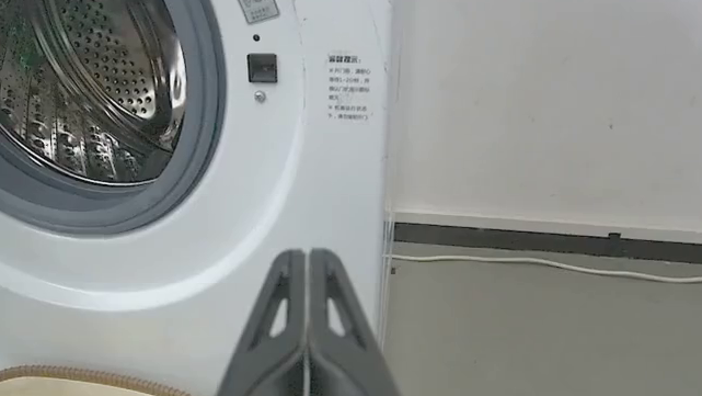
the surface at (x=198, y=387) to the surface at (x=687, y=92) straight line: 827 millimetres.
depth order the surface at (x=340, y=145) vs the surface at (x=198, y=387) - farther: The surface at (x=198, y=387).
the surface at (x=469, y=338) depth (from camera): 832 millimetres.
